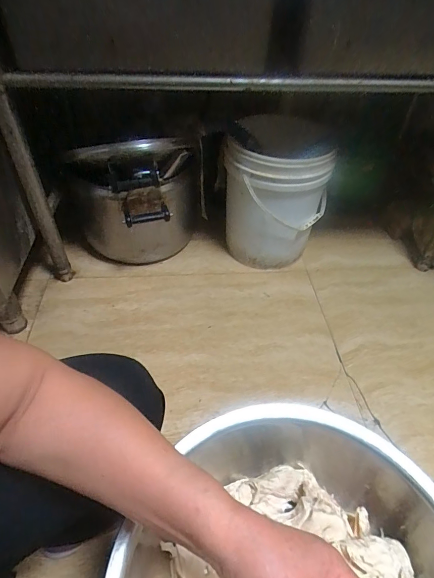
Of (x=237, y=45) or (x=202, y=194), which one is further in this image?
(x=202, y=194)

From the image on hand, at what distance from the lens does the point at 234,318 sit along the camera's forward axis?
3.393 feet

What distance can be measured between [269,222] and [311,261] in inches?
10.37

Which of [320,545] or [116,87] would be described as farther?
[116,87]

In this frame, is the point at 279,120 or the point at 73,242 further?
the point at 73,242

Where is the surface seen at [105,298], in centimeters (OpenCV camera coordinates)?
(-32.8, 2.8, 106.3)

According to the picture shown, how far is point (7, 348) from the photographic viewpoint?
292 mm

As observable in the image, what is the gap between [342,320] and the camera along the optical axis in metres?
1.039

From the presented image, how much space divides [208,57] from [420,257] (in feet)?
2.927

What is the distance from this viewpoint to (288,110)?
100.8cm

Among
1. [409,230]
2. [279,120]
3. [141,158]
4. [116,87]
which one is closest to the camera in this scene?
[116,87]

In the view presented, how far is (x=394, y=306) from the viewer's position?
3.543 feet

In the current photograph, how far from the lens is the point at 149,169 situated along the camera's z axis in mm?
913

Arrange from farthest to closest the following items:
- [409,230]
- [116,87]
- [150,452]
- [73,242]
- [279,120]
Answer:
[409,230] > [73,242] > [279,120] > [116,87] > [150,452]

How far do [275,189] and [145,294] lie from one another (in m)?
0.482

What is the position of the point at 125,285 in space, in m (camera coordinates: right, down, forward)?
(-0.281, -0.012, 1.108)

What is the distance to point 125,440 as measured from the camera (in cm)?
29.0

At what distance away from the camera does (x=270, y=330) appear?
3.298ft

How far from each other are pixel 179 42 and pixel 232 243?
634 millimetres

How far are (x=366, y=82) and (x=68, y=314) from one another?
912 mm

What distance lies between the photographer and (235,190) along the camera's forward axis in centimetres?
102.8

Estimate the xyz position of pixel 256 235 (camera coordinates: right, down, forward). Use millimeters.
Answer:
(118, -162, 1090)

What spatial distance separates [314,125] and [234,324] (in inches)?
24.95
